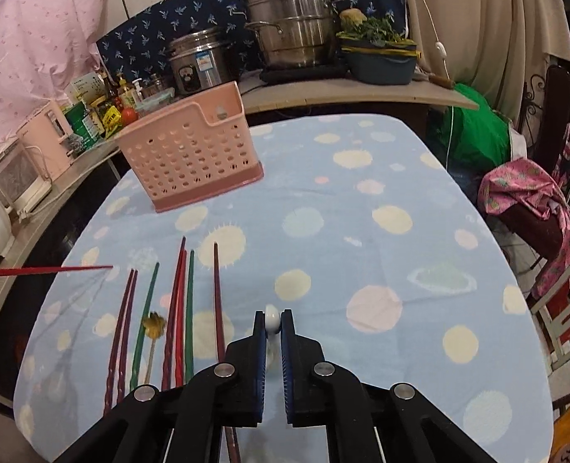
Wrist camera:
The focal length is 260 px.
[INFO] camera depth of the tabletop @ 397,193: 307 millimeters
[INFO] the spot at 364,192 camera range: 317 millimeters
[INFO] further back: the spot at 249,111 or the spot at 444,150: the spot at 444,150
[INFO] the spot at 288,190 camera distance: 349 millimeters
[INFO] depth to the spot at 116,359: 207 millimeters
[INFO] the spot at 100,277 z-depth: 306 millimeters
